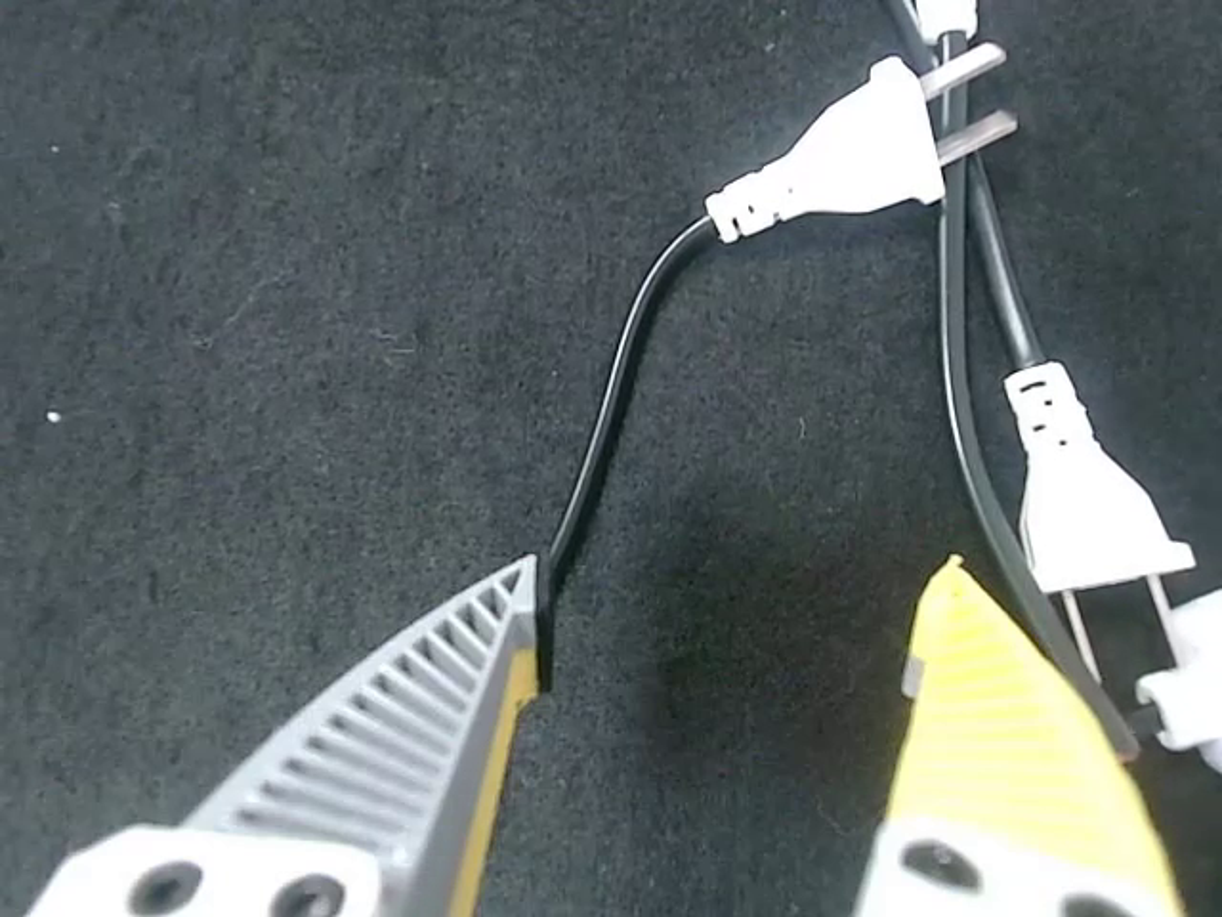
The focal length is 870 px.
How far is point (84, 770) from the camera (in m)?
0.162
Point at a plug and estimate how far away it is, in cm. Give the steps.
Pixel: (1093, 530)
Opposite edges: (1028, 556), (1140, 487)
Size in pixels = √((1140 - 1028)² + (556 - 487)²) = 132 px
Physical size ≈ 2.0 cm
Distance from the camera = focal length · physical size / size in pixels = 870 · 2.0 / 132 = 13.2 cm
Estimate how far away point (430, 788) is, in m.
0.087
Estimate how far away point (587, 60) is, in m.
0.170
